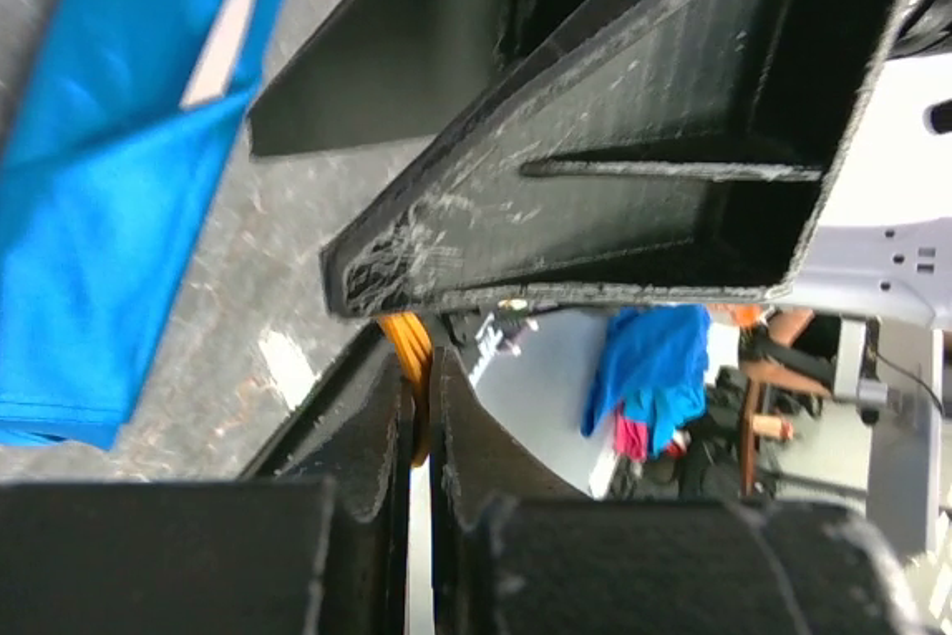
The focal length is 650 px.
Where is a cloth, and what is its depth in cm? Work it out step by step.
Pixel: (95, 209)
Edges: (12, 131), (208, 203)
Size in the image = sqrt((208 - 12)**2 + (203 - 131)**2) = 209 px
True size ~ 8.1 cm
Depth = focal length * true size / size in the image = 650 * 8.1 / 209 = 25.2 cm
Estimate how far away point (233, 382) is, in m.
0.35
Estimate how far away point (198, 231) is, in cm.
30.0
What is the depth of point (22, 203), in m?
0.23
